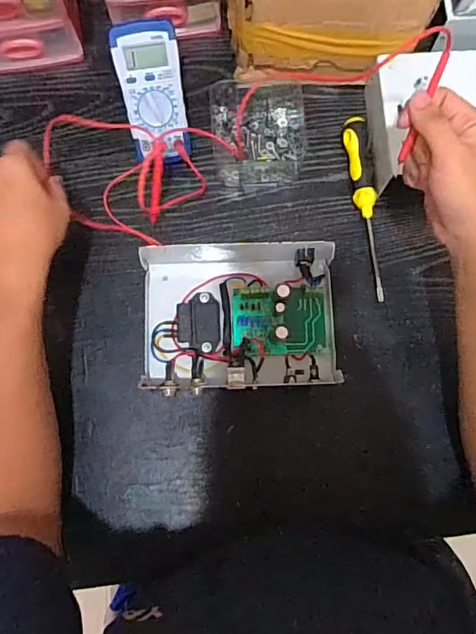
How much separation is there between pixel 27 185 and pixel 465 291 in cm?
40.0

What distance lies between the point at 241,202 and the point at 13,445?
0.352 meters

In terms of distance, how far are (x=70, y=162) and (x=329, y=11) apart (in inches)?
12.97

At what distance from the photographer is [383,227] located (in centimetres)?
56.1

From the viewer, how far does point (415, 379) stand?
530mm

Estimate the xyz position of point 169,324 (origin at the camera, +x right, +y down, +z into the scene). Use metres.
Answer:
(-0.076, 0.009, 0.534)

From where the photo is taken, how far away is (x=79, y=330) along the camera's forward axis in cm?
54.2

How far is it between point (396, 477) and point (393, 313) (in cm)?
17.6

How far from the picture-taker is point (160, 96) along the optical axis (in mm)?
524

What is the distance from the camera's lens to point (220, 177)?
1.870 feet

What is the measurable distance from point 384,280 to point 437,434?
0.177 meters

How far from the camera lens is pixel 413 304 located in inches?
21.59

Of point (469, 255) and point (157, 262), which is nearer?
point (469, 255)

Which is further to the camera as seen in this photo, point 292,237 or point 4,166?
point 292,237

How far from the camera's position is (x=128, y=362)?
0.532 m

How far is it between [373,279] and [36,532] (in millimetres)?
417

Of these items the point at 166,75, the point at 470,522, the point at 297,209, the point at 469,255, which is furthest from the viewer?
the point at 297,209

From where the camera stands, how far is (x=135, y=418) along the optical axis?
51.9 cm

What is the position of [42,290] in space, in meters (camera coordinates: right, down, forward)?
(-0.173, -0.023, 0.429)

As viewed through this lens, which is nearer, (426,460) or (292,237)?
(426,460)

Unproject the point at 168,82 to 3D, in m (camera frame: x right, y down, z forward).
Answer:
(-0.075, -0.252, 0.520)

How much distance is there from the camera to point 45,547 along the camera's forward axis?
408 millimetres

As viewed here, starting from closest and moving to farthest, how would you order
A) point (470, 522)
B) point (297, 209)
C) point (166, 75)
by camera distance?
point (470, 522) < point (166, 75) < point (297, 209)
